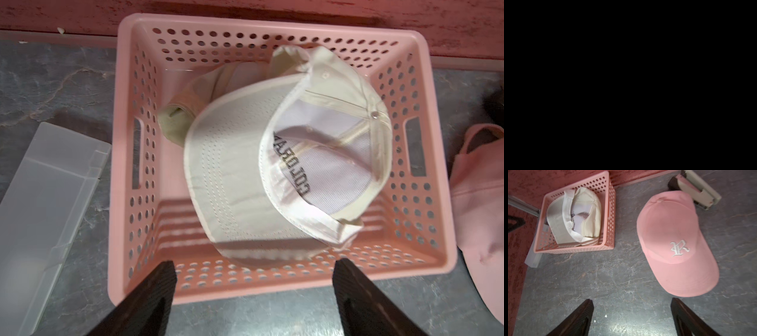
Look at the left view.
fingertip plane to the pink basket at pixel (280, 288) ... 52 mm.
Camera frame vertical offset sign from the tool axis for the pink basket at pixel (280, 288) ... Down.
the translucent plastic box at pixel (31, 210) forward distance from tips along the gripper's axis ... 107 mm.
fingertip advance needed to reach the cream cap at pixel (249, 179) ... 118 mm.
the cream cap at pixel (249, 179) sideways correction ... Left by 5 mm.
